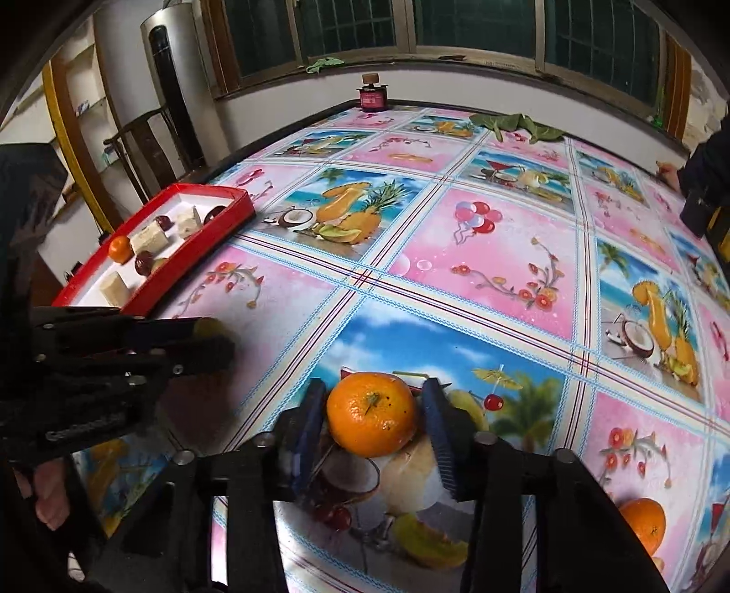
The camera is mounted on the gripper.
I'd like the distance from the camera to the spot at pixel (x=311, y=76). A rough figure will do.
108 centimeters

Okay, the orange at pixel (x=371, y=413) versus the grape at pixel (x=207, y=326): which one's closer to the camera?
the orange

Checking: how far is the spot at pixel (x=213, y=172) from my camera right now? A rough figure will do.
37 centimeters

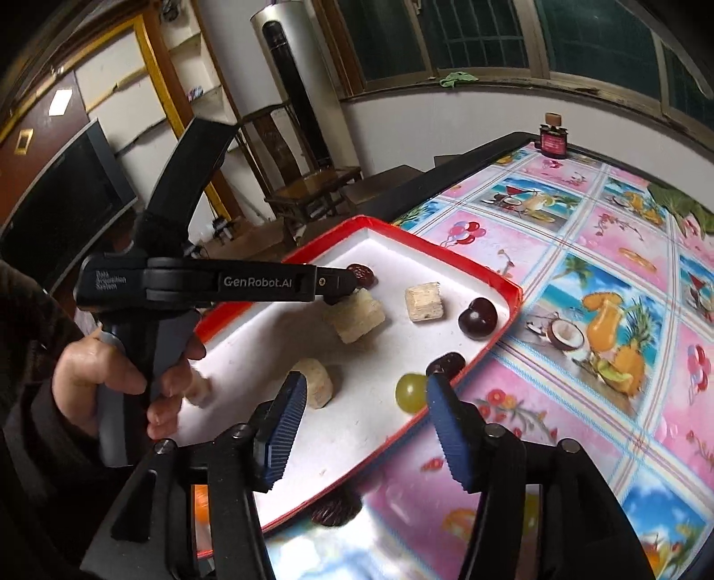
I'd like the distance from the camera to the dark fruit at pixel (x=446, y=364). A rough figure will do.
16 centimeters

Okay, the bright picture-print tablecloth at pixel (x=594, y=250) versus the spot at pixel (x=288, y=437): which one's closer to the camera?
the spot at pixel (x=288, y=437)

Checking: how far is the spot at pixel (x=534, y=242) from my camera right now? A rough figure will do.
24 centimeters

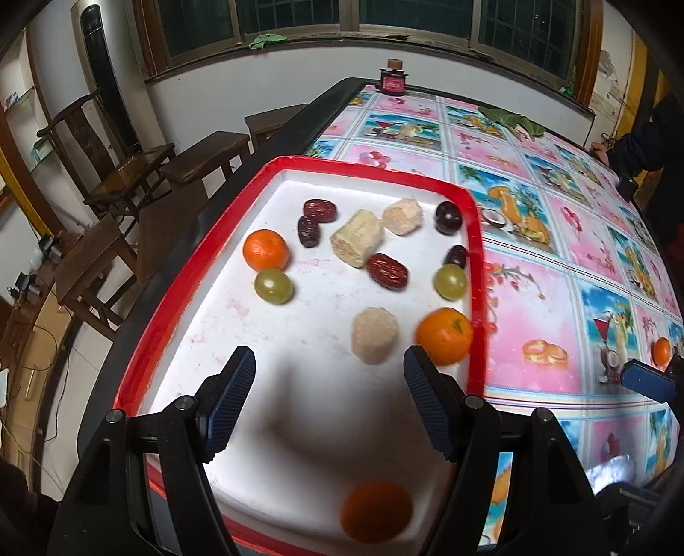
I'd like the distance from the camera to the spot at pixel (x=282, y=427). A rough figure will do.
14 centimeters

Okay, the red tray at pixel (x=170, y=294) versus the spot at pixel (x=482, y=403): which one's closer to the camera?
the spot at pixel (x=482, y=403)

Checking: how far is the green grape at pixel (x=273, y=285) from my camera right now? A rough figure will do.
17 centimeters

